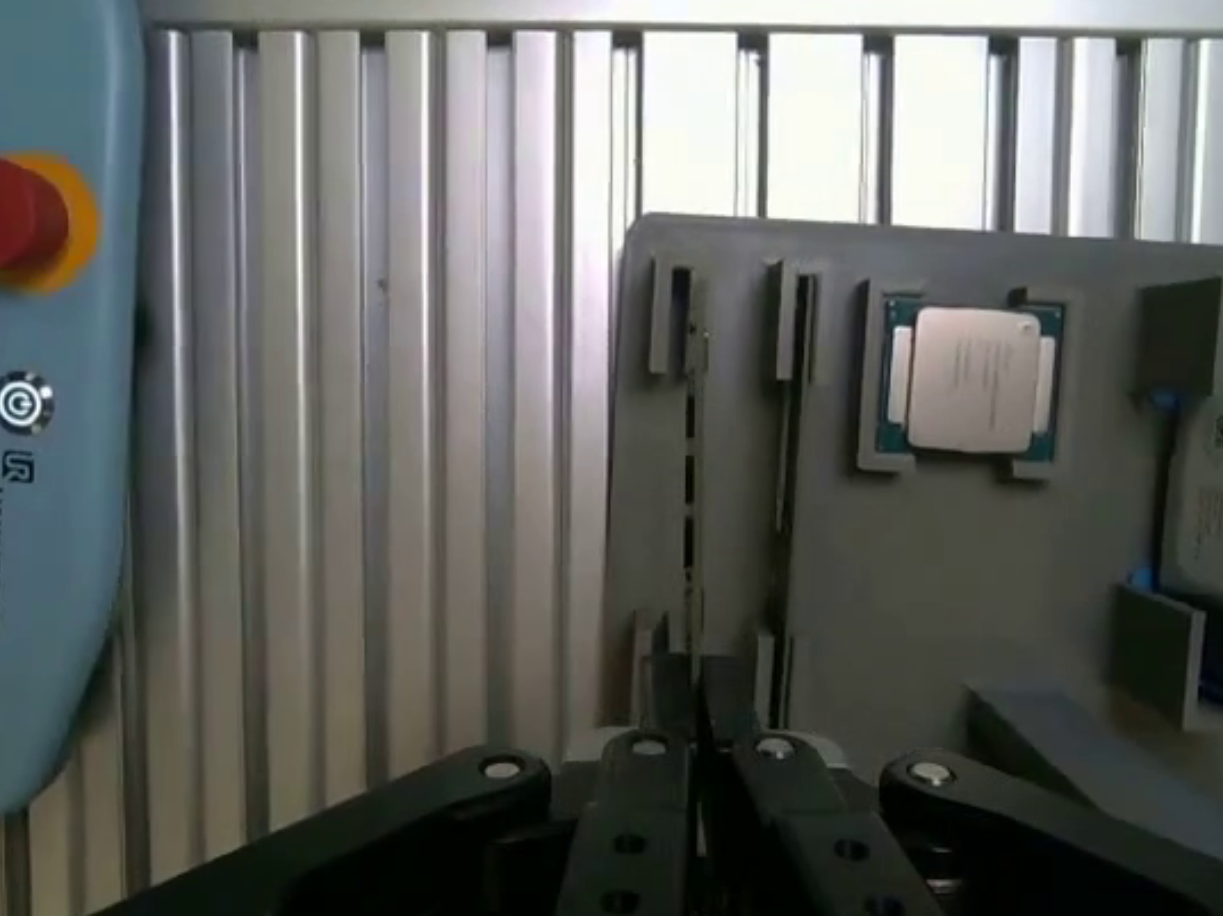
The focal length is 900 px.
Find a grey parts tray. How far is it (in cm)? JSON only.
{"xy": [941, 577], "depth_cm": 28.1}
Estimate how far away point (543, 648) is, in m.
0.290
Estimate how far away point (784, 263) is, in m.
0.258
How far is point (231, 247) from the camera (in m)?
0.286
